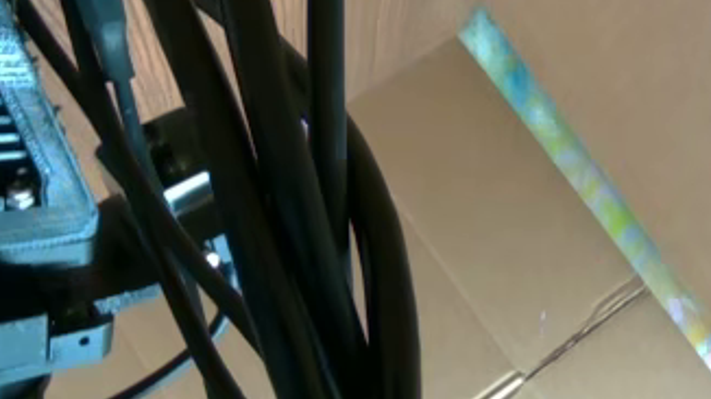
Prompt: At what distance from the camera does pixel (585, 57) appear? (in millimetres) Return JSON.
Response: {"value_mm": 821}

Prompt: At what distance from the camera does pixel (476, 99) appear? (in millimetres) Return JSON.
Response: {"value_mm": 1004}

Prompt: At what distance from the camera does pixel (533, 208) appear? (in millimetres) Return JSON.
Response: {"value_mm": 962}

Prompt: At what distance from the camera does pixel (624, 64) appear? (in millimetres) Return JSON.
Response: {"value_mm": 758}

